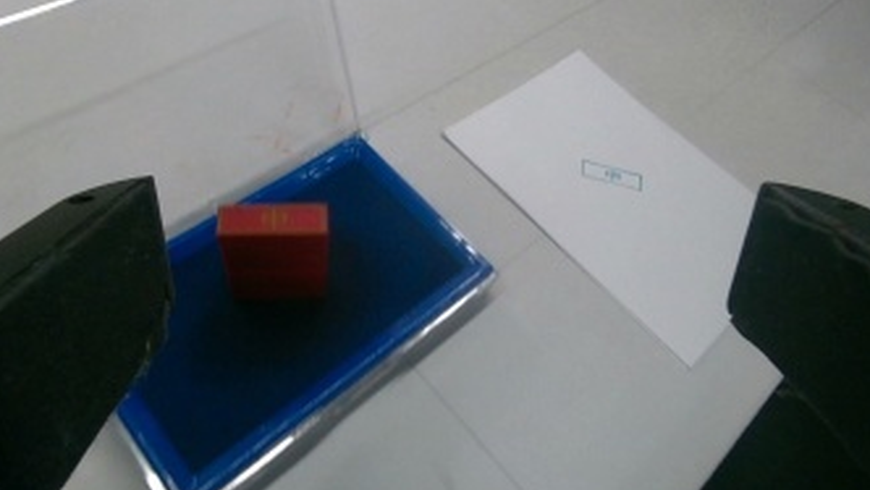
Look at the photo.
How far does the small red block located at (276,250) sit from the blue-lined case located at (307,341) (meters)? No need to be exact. 0.04
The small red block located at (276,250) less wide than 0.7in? No.
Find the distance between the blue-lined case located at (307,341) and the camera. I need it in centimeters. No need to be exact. 19
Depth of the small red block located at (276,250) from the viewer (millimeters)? 178
